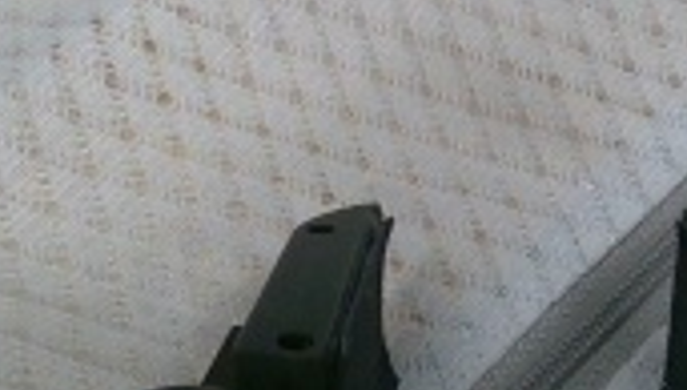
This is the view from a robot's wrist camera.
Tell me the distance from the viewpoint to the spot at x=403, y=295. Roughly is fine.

11 centimetres.

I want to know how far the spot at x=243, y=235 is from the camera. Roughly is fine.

Roughly 12 centimetres from the viewpoint.

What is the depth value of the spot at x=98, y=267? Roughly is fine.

About 12 centimetres from the camera.

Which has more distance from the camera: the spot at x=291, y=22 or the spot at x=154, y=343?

The spot at x=291, y=22 is the more distant one.

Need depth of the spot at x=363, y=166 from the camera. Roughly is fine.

Somewhere near 13 centimetres.

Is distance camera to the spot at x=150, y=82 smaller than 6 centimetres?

Nope

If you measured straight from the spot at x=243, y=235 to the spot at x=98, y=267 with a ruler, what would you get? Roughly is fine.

Around 2 centimetres.

